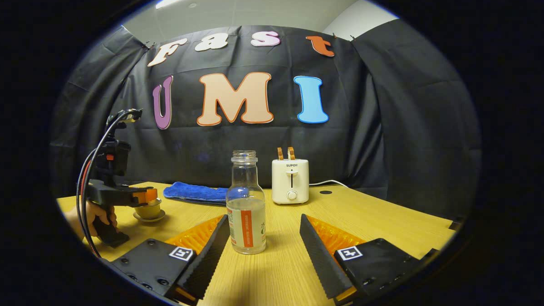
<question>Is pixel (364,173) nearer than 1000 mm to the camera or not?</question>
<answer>Yes</answer>
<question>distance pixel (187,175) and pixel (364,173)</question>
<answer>1032 mm</answer>
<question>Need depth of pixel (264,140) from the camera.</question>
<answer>730 mm</answer>
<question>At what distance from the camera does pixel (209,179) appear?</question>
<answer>719 mm</answer>
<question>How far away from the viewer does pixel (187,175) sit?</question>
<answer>704 mm</answer>
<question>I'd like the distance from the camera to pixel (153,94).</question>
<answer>657 mm</answer>
